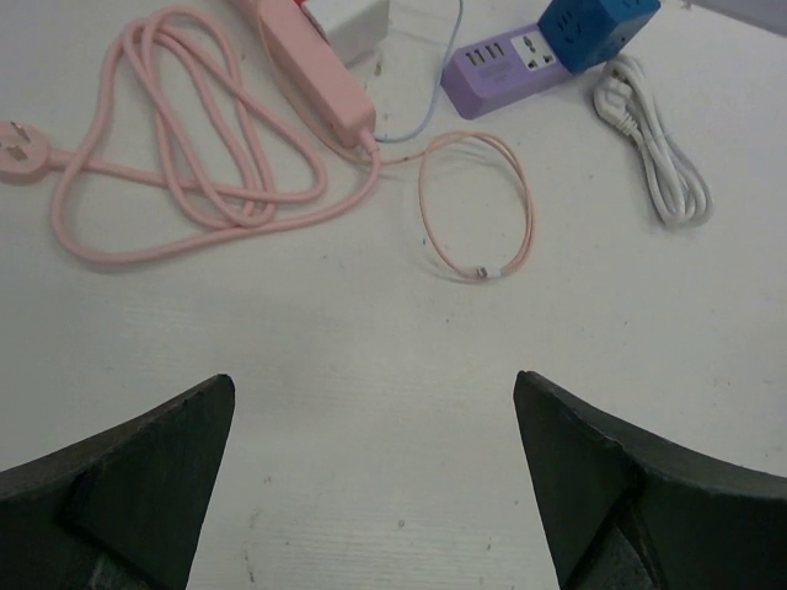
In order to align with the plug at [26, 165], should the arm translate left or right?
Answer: Left
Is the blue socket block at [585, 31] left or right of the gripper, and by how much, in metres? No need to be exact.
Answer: 0.16 m right
